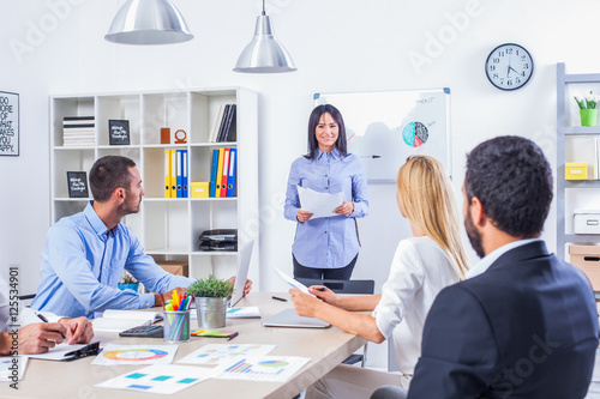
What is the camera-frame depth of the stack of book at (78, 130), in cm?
511.7
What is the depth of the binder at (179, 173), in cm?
491.0
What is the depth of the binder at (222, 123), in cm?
482.4
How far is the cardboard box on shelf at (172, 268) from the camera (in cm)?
493.4
